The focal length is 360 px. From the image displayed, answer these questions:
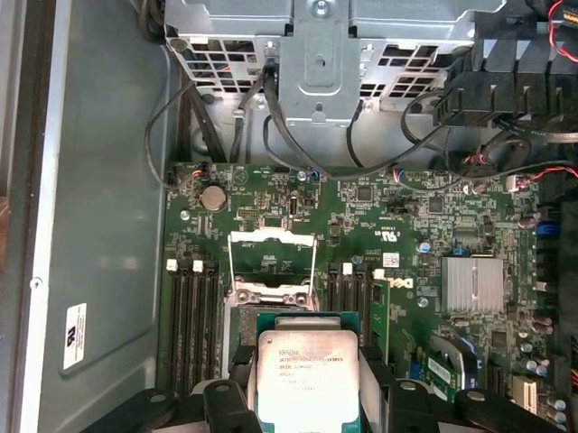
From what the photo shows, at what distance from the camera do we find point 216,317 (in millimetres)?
286

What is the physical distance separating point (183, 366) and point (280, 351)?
6.48 inches

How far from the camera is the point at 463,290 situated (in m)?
0.276

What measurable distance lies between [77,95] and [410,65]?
21.0 centimetres

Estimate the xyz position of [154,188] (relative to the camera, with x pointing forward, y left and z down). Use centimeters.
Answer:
(27.9, 10.3, -2.5)

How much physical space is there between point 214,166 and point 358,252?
13.8 cm

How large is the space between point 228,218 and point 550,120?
0.765 ft

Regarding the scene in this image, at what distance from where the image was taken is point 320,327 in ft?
0.515

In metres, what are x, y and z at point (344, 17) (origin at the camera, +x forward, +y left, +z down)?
(0.219, -0.035, -0.125)

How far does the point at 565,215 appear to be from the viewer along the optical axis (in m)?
0.258

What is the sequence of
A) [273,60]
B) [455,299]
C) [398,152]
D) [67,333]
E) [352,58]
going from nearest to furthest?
[67,333], [352,58], [273,60], [455,299], [398,152]

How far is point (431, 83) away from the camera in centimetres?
27.4

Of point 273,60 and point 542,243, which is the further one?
point 542,243

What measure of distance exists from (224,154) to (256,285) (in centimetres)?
11.6

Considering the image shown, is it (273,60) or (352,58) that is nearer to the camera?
(352,58)

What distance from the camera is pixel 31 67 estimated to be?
0.488ft

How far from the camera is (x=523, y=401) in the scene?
0.269m

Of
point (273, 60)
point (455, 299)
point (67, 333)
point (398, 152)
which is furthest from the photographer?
point (398, 152)

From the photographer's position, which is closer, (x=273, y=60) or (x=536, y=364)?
(x=273, y=60)

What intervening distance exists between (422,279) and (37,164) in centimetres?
26.4

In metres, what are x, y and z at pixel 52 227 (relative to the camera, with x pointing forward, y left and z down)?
(0.146, 0.096, 0.003)

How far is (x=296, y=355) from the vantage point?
15.2 cm

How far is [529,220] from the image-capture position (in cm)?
28.1
